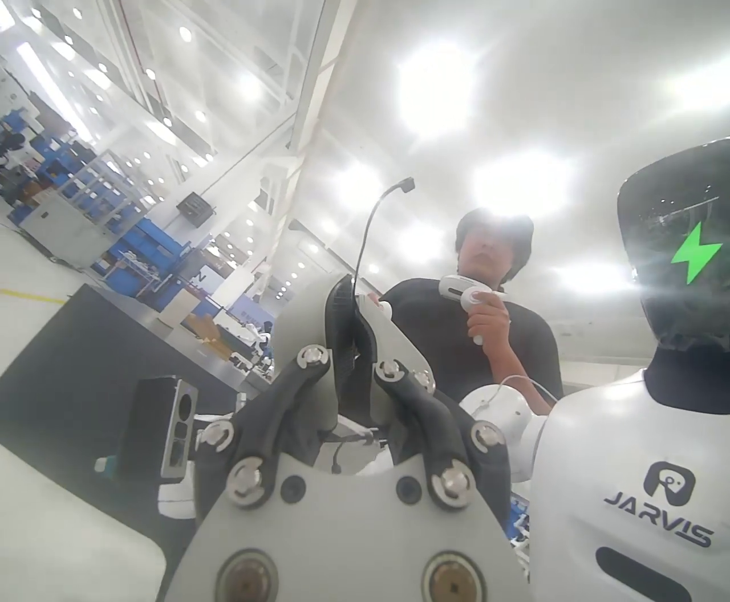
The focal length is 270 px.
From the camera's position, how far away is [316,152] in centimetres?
562.0

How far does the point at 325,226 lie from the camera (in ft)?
23.340

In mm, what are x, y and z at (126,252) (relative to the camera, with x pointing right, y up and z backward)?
(-4100, 858, -4715)

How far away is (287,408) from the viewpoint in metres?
0.076

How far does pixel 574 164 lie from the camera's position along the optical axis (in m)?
3.197

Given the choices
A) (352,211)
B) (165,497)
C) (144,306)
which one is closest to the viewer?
(165,497)

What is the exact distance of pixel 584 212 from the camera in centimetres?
356.4

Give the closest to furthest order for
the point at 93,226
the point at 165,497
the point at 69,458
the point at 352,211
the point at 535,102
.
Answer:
the point at 165,497 < the point at 69,458 < the point at 535,102 < the point at 93,226 < the point at 352,211

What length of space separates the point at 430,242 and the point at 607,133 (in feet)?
10.654

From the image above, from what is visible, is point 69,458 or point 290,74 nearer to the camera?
point 69,458

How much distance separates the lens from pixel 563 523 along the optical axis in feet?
0.750

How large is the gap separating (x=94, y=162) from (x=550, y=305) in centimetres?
866.0

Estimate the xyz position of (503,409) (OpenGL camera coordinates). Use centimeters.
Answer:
(23.1, -16.9, -41.5)

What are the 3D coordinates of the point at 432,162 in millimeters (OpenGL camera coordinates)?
(1242, 2232, -4349)

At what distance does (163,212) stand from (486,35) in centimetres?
594.4

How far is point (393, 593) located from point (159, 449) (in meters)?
0.179

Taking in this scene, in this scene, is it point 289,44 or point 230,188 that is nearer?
point 289,44

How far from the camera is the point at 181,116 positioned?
5513mm

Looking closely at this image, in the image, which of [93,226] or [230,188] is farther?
[230,188]

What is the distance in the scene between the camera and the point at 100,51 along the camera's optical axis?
419.5 centimetres

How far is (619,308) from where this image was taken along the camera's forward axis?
4344mm

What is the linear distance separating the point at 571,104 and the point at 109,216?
21.782 feet

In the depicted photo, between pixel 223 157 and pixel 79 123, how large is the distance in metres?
2.460
